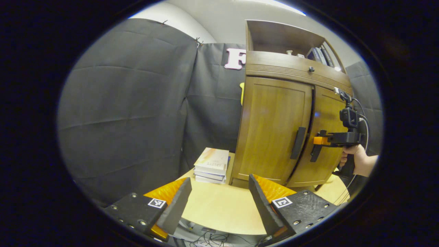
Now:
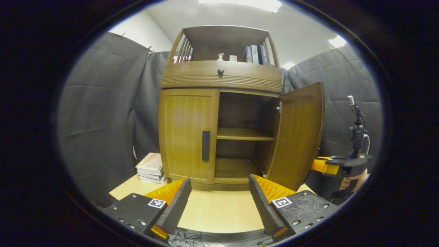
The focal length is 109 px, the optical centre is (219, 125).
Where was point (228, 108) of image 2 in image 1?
hidden
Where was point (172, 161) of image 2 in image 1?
[249, 159]
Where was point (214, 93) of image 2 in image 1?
[308, 89]
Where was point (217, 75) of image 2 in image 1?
[307, 72]
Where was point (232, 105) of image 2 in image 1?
hidden
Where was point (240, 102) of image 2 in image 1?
hidden
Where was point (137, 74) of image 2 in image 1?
[190, 63]
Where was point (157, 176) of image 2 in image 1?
[221, 176]
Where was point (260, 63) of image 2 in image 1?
[326, 65]
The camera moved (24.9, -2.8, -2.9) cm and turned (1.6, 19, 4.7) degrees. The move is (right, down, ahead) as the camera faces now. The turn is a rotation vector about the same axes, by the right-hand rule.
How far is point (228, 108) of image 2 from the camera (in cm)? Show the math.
Match in image 1: hidden, so can't triangulate
Estimated depth ≈ 84.9 cm
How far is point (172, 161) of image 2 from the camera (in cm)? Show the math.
Match in image 1: (249, 159)
Lens distortion: too large to triangulate
Estimated depth ≈ 52.9 cm
